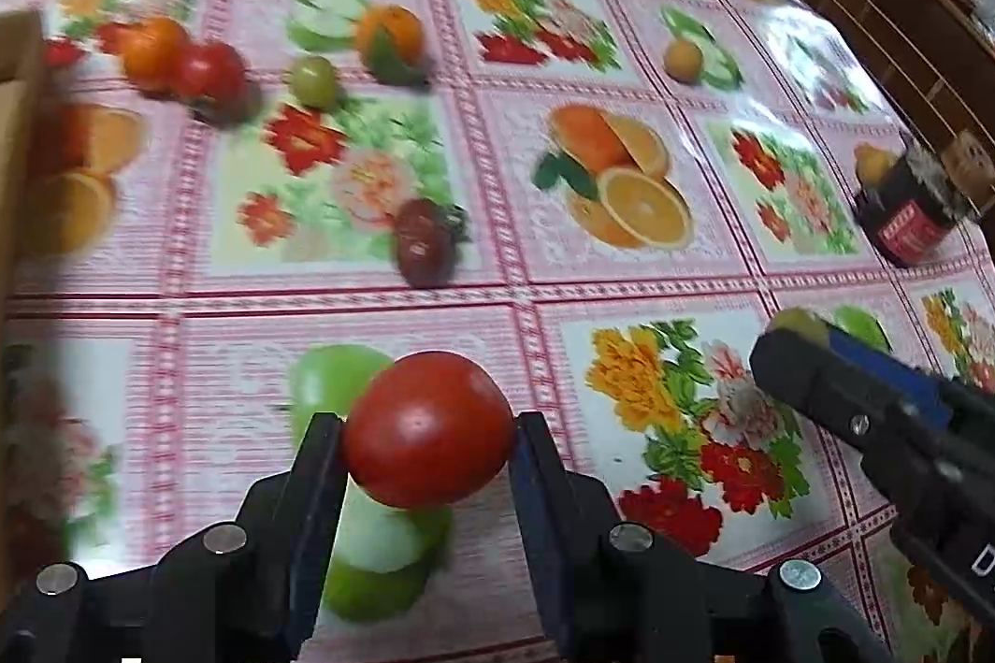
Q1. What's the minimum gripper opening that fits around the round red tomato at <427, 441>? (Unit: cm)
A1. 3 cm

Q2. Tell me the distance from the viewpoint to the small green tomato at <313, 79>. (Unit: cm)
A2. 23 cm

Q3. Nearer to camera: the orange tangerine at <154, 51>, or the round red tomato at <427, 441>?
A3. the round red tomato

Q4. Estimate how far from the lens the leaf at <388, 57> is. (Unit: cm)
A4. 24 cm

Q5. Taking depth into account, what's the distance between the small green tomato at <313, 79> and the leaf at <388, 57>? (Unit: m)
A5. 0.04 m

